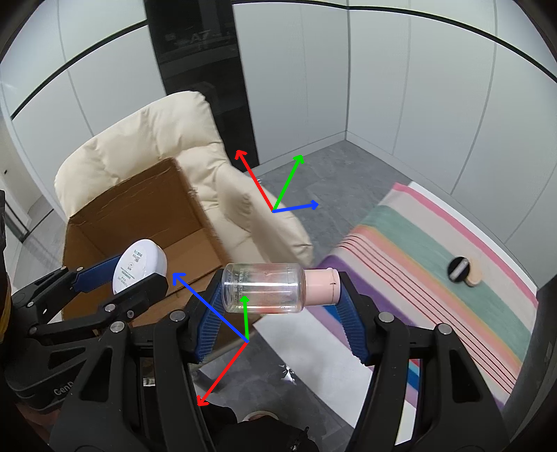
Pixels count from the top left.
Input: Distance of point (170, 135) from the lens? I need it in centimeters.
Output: 48.3 centimetres.
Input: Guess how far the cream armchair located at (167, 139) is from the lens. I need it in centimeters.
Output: 48.6 centimetres.
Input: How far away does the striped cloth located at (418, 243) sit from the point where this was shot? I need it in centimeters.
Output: 38.5 centimetres.
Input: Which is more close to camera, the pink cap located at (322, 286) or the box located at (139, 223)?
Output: The pink cap.
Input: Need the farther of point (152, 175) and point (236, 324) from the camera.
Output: Point (152, 175).
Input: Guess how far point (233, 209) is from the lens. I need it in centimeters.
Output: 48.6 centimetres.
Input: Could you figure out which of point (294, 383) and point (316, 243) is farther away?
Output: Point (316, 243).
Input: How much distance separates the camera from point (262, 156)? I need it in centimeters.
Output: 123.6 centimetres.
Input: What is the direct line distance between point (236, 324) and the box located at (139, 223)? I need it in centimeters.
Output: 31.2 centimetres.
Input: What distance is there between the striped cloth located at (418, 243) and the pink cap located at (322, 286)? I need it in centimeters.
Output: 39.7 centimetres.
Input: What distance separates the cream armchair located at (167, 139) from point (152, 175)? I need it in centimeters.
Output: 18.5 centimetres.
